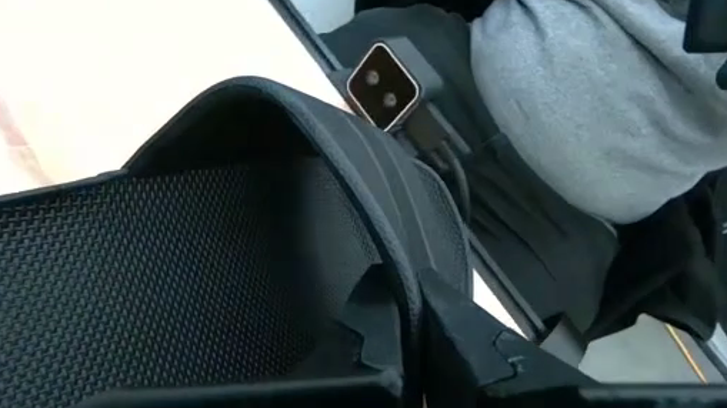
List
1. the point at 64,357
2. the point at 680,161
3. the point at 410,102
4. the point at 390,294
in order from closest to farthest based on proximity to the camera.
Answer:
the point at 390,294, the point at 64,357, the point at 410,102, the point at 680,161

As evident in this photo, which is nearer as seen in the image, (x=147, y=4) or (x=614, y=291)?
(x=147, y=4)

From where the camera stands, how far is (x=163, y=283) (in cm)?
14.3

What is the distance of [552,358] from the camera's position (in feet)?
0.211

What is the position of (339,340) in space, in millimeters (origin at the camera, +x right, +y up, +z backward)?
(-4, -21, -70)

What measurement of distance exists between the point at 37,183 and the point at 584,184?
2.111 ft

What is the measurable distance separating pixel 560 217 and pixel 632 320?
18.8 cm

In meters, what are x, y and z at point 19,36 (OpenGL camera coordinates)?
(-0.169, 0.082, -0.225)

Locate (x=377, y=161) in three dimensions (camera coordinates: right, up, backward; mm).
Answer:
(4, 11, -117)

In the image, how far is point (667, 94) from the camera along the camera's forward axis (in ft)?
1.912

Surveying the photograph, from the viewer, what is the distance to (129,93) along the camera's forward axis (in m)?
0.238

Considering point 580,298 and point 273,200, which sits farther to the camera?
point 580,298

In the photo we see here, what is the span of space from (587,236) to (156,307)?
661 mm

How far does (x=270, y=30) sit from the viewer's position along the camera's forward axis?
31.2 centimetres

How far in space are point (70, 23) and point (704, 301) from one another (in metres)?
0.771

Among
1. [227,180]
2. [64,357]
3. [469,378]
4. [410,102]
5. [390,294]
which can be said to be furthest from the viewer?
[410,102]

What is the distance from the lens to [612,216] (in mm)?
687

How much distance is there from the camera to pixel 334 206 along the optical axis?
16.3 cm

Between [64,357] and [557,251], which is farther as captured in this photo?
[557,251]

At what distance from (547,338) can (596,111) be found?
45.0cm

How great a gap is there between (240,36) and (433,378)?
27.1 centimetres

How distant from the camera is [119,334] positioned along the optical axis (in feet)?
0.446

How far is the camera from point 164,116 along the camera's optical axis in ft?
0.790
